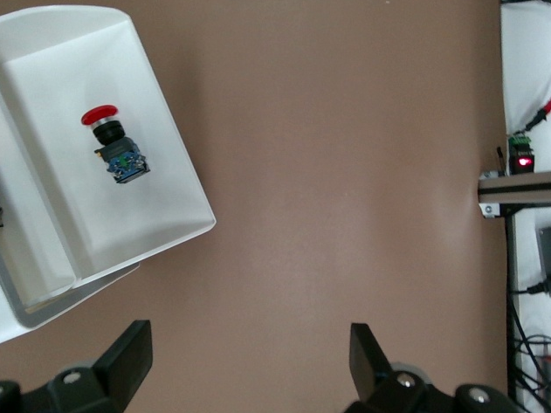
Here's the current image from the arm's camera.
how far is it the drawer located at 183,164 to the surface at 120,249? About 117 millimetres
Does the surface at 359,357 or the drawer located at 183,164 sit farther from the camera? The drawer located at 183,164
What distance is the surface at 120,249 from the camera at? About 373 millimetres
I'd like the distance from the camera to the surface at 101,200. About 376 millimetres
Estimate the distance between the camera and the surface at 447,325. About 559 millimetres
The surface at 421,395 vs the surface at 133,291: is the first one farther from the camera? No
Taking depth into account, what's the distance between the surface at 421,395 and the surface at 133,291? About 504 millimetres
